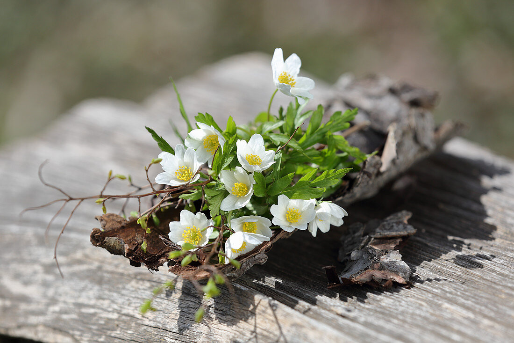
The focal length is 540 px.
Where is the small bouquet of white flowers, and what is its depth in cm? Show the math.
Pixel: (236, 187)
Edges: (56, 259), (354, 115)
Apparent size = sqrt((354 - 56)^2 + (259 - 115)^2) = 331 px
Real size ≈ 18.9 cm
Depth = focal length * real size / apparent size = 540 * 18.9 / 331 = 30.8 cm
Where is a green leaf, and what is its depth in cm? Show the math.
Pixel: (314, 184)
Edges: (282, 193), (350, 168)
Apparent size = sqrt((350 - 282)^2 + (193 - 168)^2) = 72 px
Real size ≈ 4.1 cm
Depth = focal length * real size / apparent size = 540 * 4.1 / 72 = 30.8 cm
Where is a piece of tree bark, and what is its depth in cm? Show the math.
Pixel: (381, 134)
Edges: (132, 263), (435, 98)
Apparent size = sqrt((435 - 132)^2 + (263 - 98)^2) = 345 px
Real size ≈ 25.0 cm
Depth = focal length * real size / apparent size = 540 * 25.0 / 345 = 39.1 cm
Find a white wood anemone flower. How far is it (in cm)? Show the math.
Pixel: (290, 76)
Edges: (275, 49), (304, 101)
Apparent size = sqrt((304 - 275)^2 + (101 - 49)^2) = 60 px
Real size ≈ 3.6 cm
Depth = focal length * real size / apparent size = 540 * 3.6 / 60 = 32.4 cm
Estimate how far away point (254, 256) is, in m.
0.297
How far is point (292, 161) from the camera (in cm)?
33.1
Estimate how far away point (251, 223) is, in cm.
29.8
